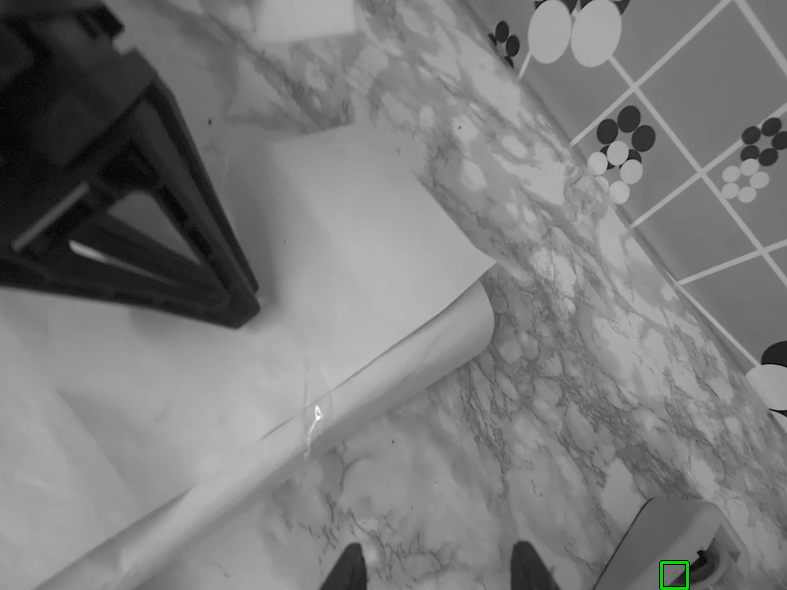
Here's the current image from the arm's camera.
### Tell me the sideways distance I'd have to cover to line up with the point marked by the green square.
Right: 15.7 centimetres.

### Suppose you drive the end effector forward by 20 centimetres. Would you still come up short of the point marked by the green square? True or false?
False.

